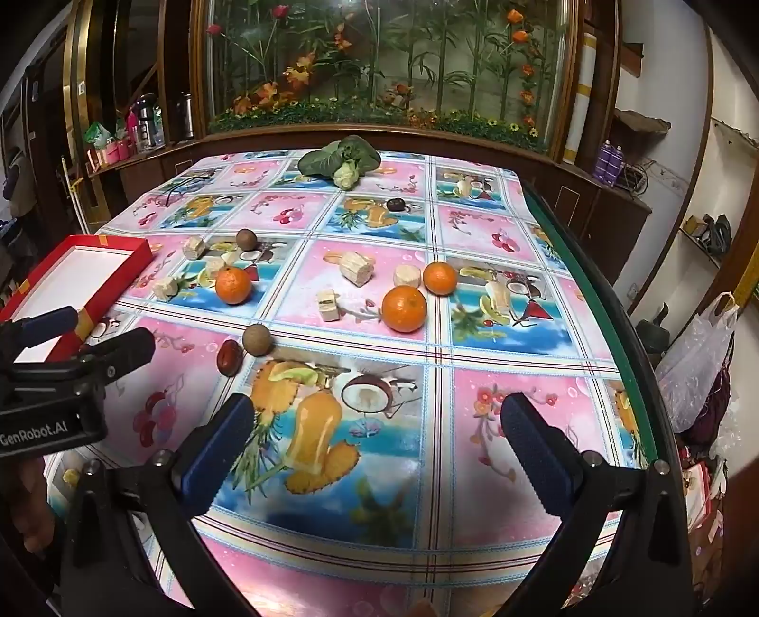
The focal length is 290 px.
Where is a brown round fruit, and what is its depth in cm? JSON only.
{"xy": [256, 337], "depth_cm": 19.4}
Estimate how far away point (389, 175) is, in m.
0.49
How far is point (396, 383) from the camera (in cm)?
19.4
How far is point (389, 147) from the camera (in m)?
1.12
